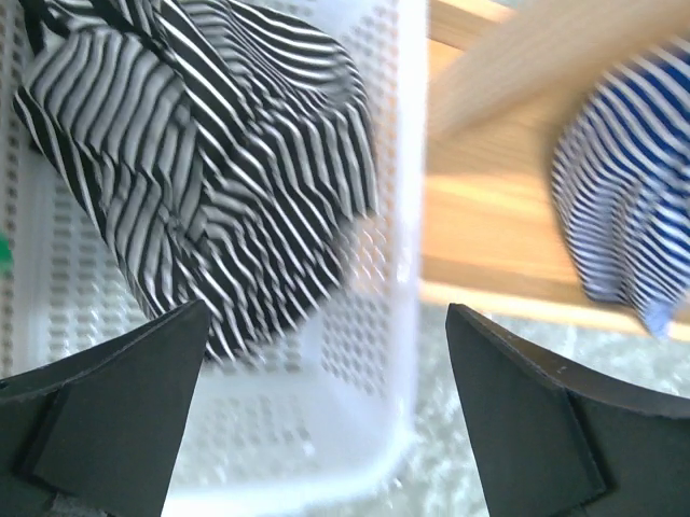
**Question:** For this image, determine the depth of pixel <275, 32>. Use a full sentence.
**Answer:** The range from the camera to pixel <275, 32> is 25.9 centimeters.

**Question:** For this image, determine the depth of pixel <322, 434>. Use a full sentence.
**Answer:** The range from the camera to pixel <322, 434> is 33.3 centimeters.

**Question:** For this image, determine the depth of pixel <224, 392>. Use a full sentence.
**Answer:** The range from the camera to pixel <224, 392> is 31.5 centimeters.

